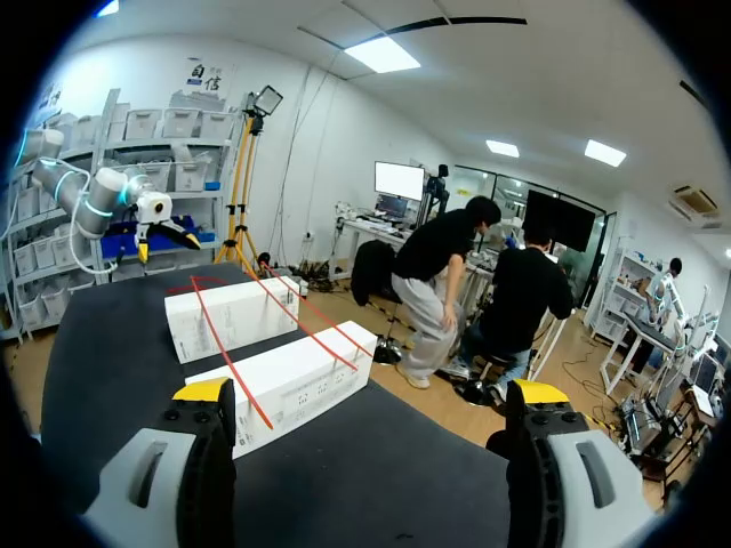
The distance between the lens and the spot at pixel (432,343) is 1.38 meters.
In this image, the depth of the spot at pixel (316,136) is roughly 2.54 meters.
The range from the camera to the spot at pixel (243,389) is 0.21 meters.
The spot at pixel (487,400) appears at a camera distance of 1.34 meters.
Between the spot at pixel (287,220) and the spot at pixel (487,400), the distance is 2.72 meters.
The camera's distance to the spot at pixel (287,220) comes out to 2.71 meters.
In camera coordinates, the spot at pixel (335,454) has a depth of 0.26 meters.
